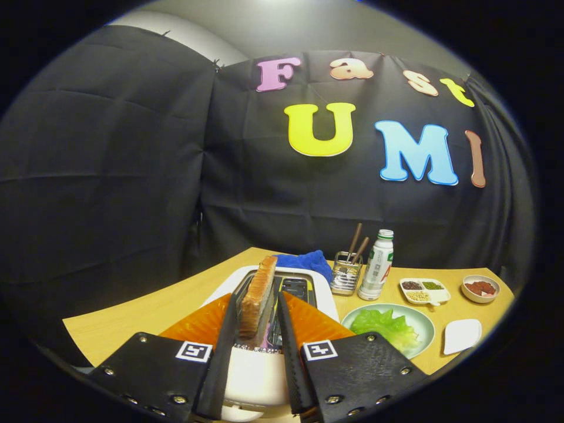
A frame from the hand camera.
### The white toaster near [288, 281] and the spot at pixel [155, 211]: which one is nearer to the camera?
It looks like the white toaster near [288, 281] is nearer.

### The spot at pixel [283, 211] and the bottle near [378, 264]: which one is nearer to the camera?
It looks like the bottle near [378, 264] is nearer.

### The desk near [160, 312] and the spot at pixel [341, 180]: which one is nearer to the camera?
It looks like the desk near [160, 312] is nearer.

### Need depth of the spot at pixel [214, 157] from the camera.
I'd say 95.3 centimetres.

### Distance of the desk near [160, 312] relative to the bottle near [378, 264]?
50.1 centimetres

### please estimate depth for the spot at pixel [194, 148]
89.9 centimetres, roughly.

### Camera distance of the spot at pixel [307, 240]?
80.3 centimetres, roughly.

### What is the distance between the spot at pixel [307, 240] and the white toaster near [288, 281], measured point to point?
Roughly 60.1 centimetres.

